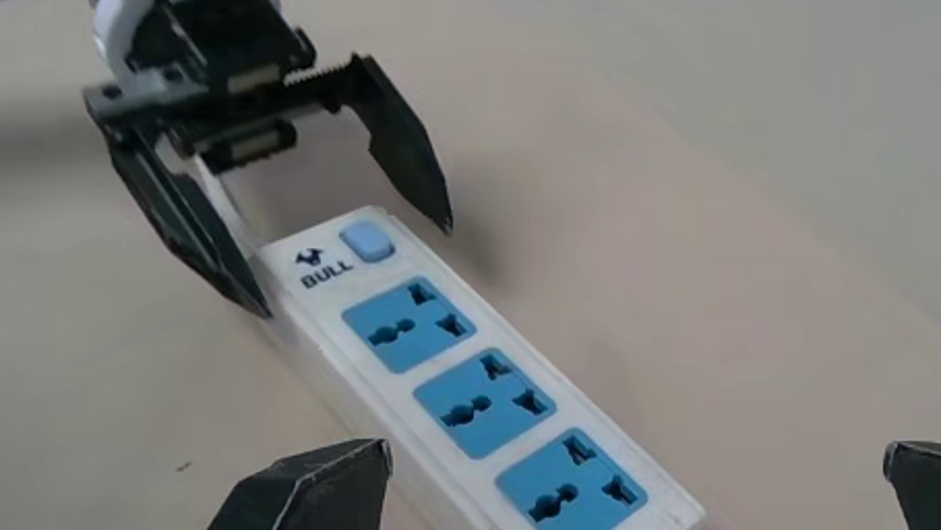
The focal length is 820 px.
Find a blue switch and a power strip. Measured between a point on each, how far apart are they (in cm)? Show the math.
Blue switch: pixel (367, 241), depth ~ 29.8 cm
Power strip: pixel (559, 514), depth ~ 23.5 cm
Offset in the image plane ~ 11.4 cm
Depth offset = 29.8 - 23.5 = 6.3 cm
Total distance = sqrt(offset in the image plane**2 + depth offset**2) = sqrt(11.4**2 + 6.3**2) = 13.0 cm
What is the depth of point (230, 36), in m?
0.278
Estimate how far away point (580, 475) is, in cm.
24.4
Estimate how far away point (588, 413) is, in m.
0.259
